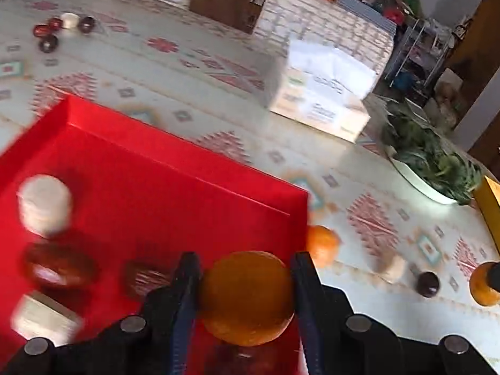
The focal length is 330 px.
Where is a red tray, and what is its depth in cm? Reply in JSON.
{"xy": [153, 196], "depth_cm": 25.9}
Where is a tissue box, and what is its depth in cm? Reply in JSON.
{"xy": [301, 97], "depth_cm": 41.8}
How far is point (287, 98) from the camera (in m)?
0.418
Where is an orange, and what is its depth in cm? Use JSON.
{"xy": [248, 291], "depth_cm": 10.4}
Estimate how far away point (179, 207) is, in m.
0.263
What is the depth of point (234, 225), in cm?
27.1
